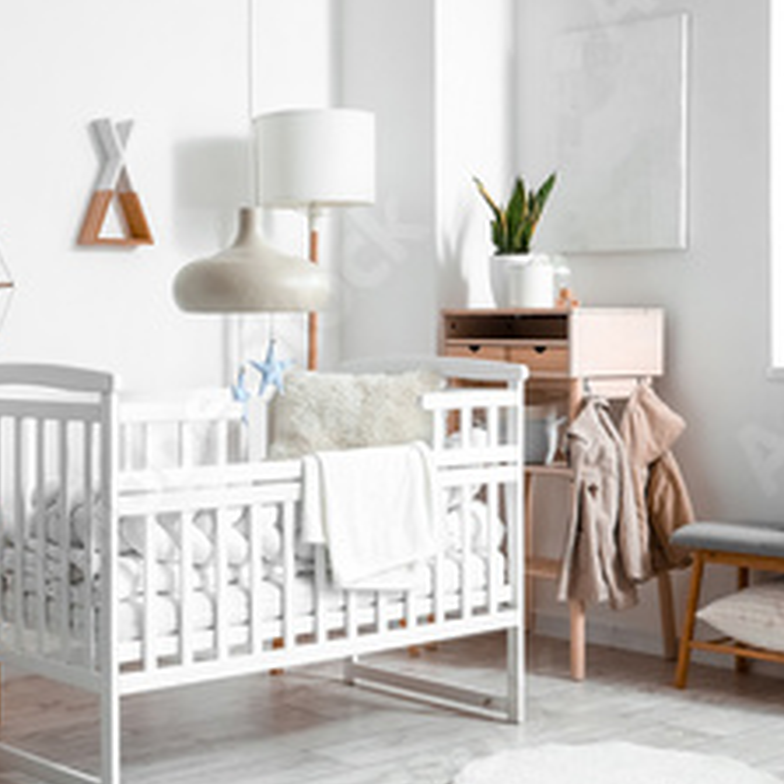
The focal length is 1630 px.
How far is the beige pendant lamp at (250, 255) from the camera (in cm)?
299.0
